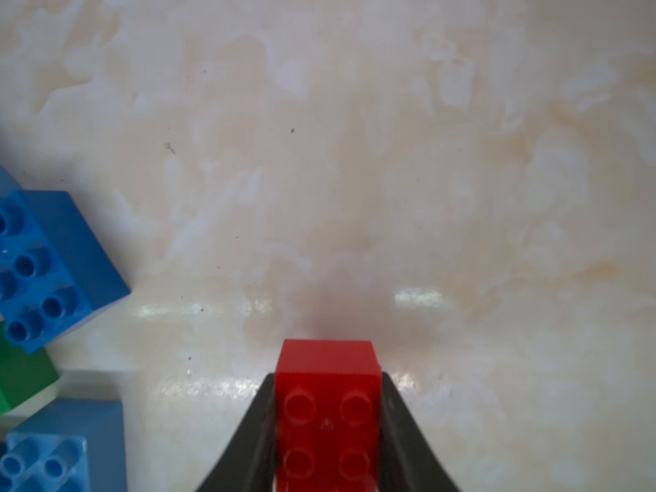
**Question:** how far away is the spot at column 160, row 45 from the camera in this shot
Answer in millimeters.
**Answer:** 106 millimeters.

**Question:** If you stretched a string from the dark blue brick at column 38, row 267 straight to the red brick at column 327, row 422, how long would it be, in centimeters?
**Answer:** 10.8 centimeters.

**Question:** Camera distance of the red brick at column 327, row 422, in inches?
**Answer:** 3.1 inches.

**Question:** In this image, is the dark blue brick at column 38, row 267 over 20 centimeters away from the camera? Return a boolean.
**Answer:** False

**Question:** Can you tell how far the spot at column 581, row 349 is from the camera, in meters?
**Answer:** 0.117 meters.

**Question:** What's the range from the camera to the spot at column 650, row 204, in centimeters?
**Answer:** 10.9 centimeters.

